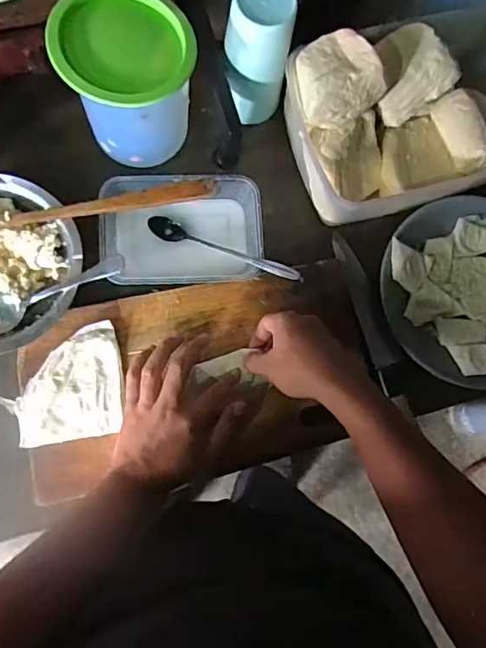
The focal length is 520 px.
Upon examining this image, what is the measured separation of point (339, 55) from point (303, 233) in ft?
0.64

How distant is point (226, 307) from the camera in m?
0.56

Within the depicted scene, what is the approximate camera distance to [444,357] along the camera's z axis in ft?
1.88

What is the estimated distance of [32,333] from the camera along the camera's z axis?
0.51 metres

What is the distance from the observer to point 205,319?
56.0 centimetres

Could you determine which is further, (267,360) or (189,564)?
(267,360)

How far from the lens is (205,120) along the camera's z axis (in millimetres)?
632

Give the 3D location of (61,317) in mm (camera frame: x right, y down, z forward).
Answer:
(-182, -6, 516)

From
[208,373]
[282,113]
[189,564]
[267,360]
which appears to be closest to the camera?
[189,564]

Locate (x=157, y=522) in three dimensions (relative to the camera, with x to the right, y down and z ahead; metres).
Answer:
(-0.073, 0.168, 0.440)

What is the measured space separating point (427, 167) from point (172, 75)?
0.980ft

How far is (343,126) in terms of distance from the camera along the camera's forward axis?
0.54m

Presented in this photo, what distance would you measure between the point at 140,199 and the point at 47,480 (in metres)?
0.30

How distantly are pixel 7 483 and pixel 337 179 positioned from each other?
0.47 metres

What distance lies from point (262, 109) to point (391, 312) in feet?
0.89

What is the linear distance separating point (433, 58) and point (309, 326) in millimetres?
302

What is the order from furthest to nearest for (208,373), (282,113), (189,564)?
(282,113)
(208,373)
(189,564)

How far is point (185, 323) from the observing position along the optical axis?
557mm

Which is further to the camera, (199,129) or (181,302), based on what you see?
(199,129)

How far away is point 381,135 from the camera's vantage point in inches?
22.76

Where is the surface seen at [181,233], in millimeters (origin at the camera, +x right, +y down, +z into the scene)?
(-70, -102, 584)

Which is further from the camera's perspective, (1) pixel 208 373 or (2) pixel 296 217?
(2) pixel 296 217

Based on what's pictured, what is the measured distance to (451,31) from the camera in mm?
590
